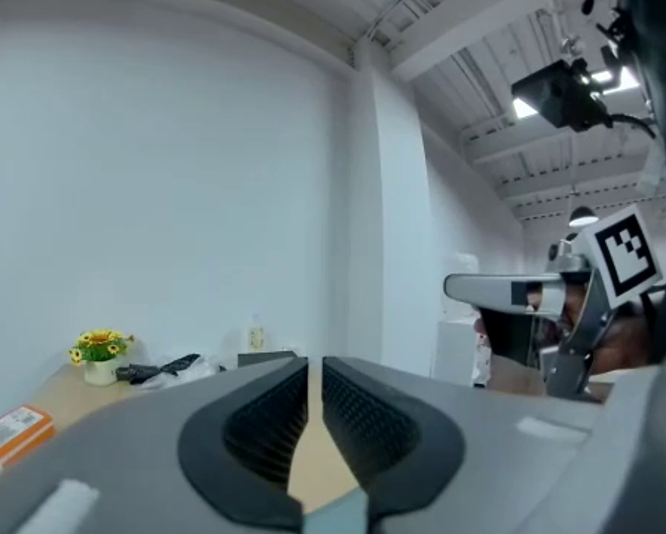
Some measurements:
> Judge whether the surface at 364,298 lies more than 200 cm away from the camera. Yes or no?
No.
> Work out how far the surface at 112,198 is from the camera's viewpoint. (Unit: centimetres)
Around 60.7 cm.
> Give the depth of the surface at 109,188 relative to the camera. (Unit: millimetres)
Around 597 mm.
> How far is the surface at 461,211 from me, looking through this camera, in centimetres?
Around 260.5 cm.
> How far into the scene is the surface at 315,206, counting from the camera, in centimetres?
Around 122.5 cm.
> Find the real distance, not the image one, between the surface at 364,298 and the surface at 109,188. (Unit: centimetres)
Around 131.0 cm.
